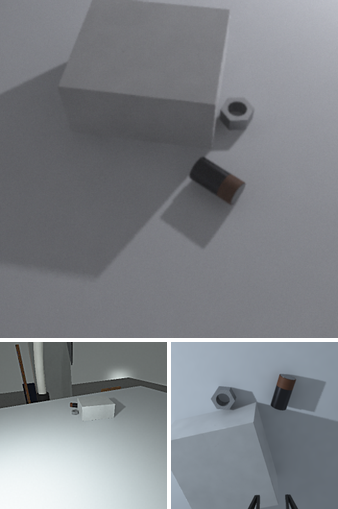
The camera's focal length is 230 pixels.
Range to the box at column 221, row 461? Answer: 33.6 centimeters
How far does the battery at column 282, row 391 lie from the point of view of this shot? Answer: 33.0 centimeters
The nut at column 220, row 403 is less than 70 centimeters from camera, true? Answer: Yes
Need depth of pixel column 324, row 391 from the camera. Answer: 35.2 centimeters
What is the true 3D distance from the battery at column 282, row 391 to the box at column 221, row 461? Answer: 13.5 centimeters
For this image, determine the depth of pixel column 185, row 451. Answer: 33.1 centimeters
